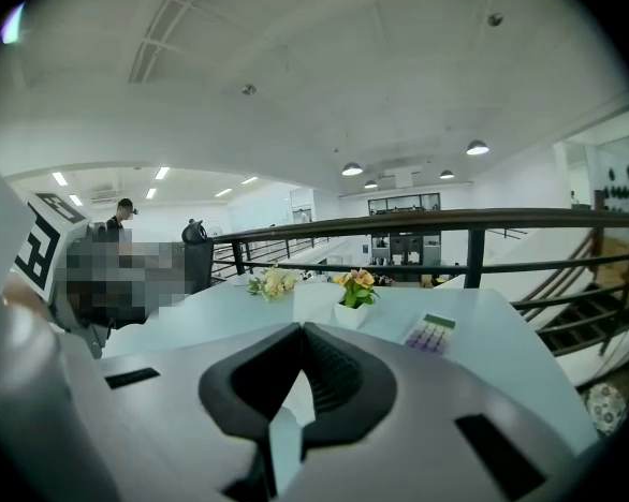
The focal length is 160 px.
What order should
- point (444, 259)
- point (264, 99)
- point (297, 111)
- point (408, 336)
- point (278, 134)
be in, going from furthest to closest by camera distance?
point (444, 259), point (278, 134), point (297, 111), point (264, 99), point (408, 336)

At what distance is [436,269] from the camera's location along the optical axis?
58.8 centimetres

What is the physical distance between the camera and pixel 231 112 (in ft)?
6.800

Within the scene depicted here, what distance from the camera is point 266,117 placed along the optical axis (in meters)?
2.629

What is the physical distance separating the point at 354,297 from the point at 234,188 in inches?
249.76

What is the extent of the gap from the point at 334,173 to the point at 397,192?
101.20 inches

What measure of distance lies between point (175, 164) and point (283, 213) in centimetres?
373.3

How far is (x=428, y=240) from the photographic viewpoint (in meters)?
6.156

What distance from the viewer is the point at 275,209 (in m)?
5.417

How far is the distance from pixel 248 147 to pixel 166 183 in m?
3.430

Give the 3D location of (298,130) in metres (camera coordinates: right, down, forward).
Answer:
(-0.342, -2.858, 3.276)

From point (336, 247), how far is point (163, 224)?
5.987m

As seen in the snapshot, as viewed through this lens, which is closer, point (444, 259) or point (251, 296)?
point (251, 296)

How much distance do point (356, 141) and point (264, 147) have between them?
101.65 inches

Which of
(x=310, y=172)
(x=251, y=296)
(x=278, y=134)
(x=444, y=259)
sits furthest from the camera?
(x=444, y=259)

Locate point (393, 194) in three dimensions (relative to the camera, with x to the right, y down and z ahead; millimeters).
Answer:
(3102, -2182, 5827)

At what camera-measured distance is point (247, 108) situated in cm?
224.8

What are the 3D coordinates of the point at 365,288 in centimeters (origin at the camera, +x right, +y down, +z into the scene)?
(11.4, 8.3, 35.0)

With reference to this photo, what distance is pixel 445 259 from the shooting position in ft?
18.058

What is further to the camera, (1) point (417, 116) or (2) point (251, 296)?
(1) point (417, 116)

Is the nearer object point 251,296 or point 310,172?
point 251,296

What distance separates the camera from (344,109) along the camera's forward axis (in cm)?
272.4

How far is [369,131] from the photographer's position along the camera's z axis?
3473mm
